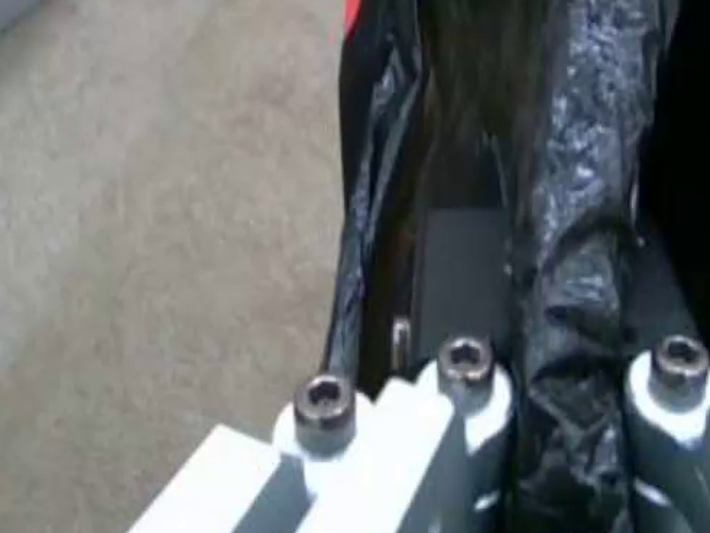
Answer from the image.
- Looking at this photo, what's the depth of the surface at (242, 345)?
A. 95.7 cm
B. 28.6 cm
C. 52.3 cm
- C
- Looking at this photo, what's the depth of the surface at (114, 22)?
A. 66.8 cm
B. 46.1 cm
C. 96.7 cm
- A
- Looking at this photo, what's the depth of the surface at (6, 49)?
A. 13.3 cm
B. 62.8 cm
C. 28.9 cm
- B
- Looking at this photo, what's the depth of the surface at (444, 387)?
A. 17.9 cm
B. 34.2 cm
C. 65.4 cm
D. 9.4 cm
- D
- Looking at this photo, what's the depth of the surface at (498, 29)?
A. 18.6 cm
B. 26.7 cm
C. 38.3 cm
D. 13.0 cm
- D
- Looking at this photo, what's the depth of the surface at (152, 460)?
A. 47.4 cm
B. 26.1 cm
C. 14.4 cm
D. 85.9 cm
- A
